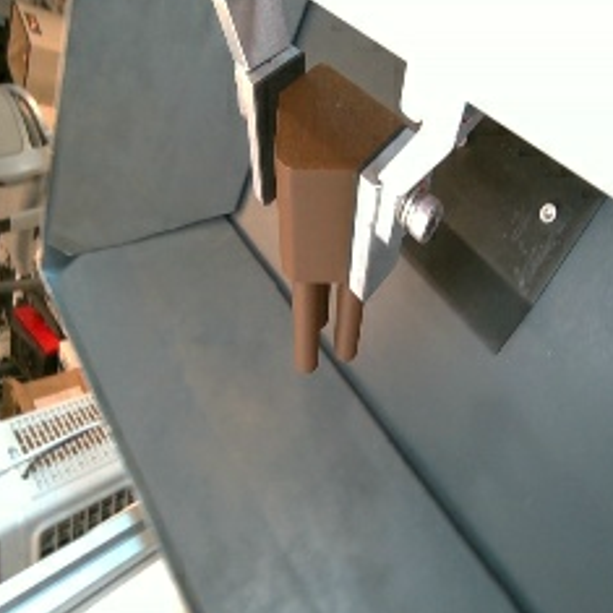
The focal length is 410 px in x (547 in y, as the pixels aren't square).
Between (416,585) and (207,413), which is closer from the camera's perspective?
(416,585)

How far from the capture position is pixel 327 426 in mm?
388

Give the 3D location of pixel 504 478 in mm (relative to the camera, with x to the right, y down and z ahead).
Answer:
(158, 103, 325)

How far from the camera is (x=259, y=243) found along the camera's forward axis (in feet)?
1.535

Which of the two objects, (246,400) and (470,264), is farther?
(246,400)

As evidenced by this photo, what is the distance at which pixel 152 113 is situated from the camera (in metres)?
0.433

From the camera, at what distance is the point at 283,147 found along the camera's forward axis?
11.8 cm

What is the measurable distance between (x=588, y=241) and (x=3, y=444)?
1.424 metres

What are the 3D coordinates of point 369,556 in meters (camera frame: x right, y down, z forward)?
(0.053, 0.159, 0.345)

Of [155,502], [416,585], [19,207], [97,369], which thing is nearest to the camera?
[416,585]

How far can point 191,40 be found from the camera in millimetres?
402

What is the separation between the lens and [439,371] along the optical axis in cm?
35.0

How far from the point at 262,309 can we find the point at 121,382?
0.530ft

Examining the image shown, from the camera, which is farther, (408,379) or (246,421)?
(246,421)

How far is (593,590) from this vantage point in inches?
11.57

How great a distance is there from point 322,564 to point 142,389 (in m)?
0.226

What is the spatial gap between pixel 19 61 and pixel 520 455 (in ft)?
8.545

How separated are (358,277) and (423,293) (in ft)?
0.770

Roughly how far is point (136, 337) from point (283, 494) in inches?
8.30

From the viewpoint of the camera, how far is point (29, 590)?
0.354 metres

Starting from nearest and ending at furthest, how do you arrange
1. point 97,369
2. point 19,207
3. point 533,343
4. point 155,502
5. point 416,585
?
1. point 533,343
2. point 416,585
3. point 155,502
4. point 97,369
5. point 19,207

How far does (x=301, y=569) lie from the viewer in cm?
34.9

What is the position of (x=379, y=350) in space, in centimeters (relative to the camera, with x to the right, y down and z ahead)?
(6.9, 3.1, 38.4)
